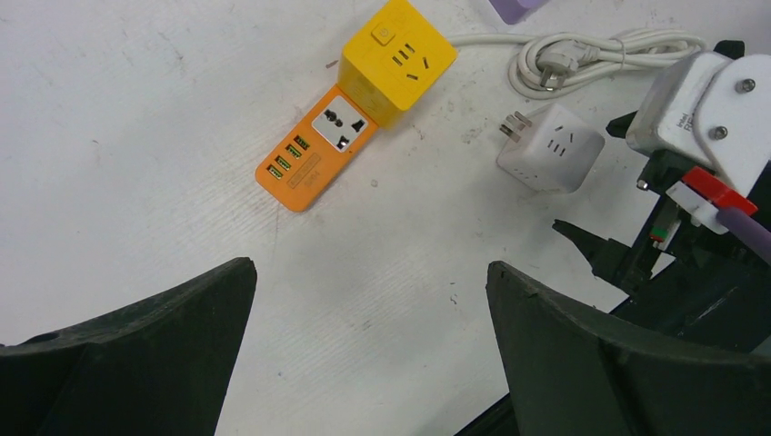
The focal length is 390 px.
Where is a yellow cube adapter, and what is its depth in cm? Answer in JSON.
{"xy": [400, 54], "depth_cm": 26.0}
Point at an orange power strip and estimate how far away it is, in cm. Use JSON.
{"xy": [309, 158], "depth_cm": 31.1}
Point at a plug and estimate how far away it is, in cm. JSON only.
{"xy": [553, 147], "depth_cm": 31.5}
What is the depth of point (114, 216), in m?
0.319
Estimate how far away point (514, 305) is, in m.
0.118
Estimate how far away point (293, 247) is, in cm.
34.2
